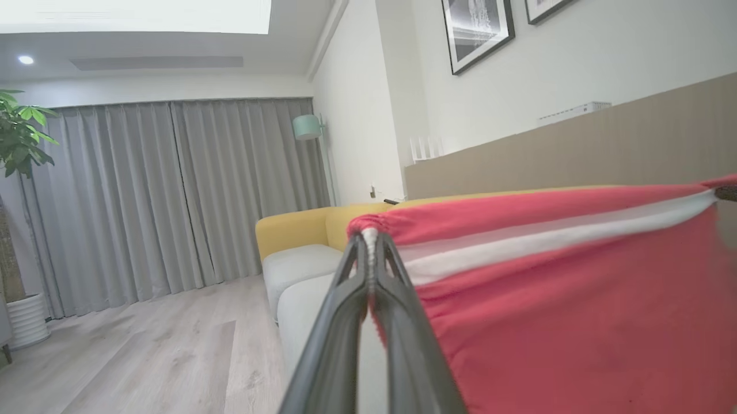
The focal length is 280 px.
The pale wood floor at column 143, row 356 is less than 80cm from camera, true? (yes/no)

no

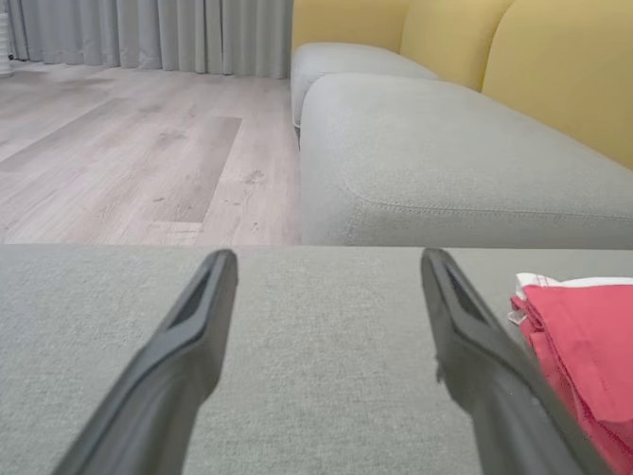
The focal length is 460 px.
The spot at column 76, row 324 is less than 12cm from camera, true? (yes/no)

no

